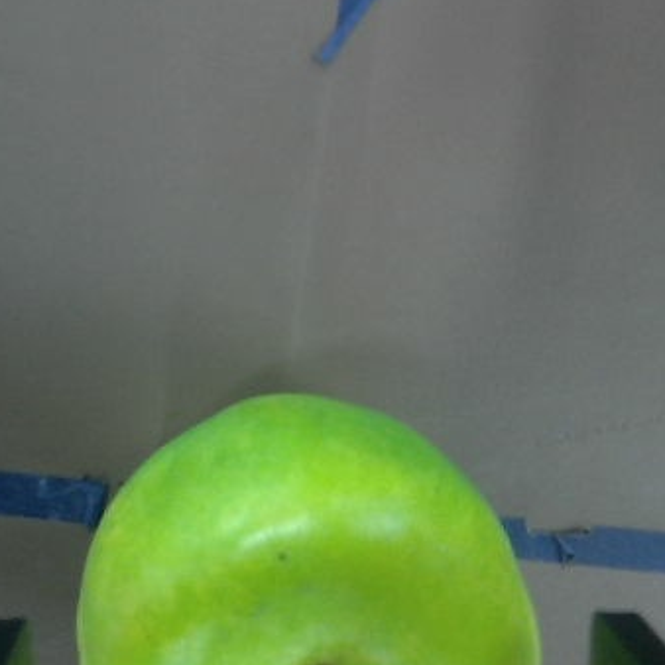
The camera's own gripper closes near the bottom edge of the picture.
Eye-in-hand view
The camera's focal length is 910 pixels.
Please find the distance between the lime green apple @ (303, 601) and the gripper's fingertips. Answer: 0.8 in
